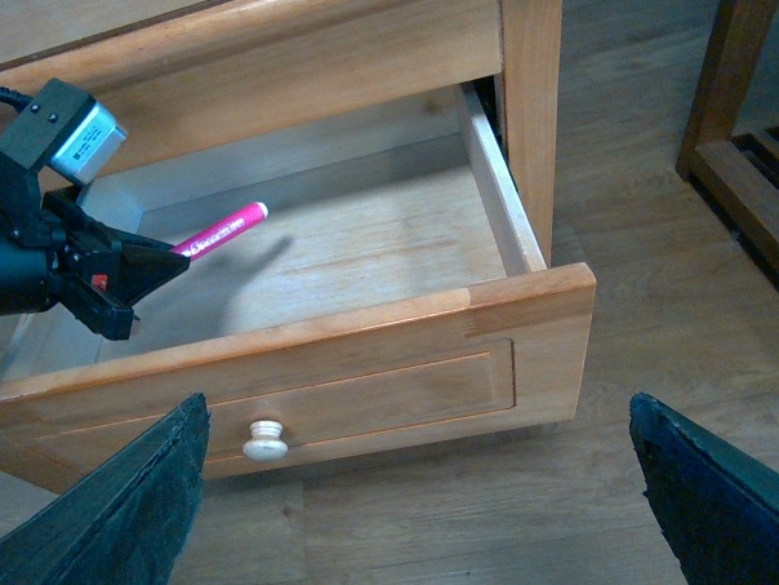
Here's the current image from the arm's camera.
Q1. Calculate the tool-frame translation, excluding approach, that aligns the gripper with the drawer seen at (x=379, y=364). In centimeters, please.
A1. The alignment correction needed for the drawer seen at (x=379, y=364) in the gripper's own frame is 0.2 centimeters left and 9.0 centimeters down.

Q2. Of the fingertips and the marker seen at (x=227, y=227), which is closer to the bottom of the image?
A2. The fingertips are closer to the bottom edge than the marker seen at (x=227, y=227).

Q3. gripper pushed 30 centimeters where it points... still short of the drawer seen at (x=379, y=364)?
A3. no

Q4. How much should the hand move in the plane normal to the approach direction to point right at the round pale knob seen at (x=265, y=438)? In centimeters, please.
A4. It's 6.6 centimeters left and 14.6 centimeters down in the gripper's frame.

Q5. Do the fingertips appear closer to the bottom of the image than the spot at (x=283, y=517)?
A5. No.

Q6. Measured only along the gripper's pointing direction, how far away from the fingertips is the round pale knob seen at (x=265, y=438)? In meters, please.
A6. About 0.132 meters along the axis.

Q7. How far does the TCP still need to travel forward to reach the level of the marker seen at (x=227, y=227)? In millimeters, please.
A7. Around 303 millimeters forward.

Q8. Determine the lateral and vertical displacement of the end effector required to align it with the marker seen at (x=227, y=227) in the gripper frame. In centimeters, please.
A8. The in-plane displacement from the gripper axis to the marker seen at (x=227, y=227) amounts to 12.1 centimeters left and 9.1 centimeters down.

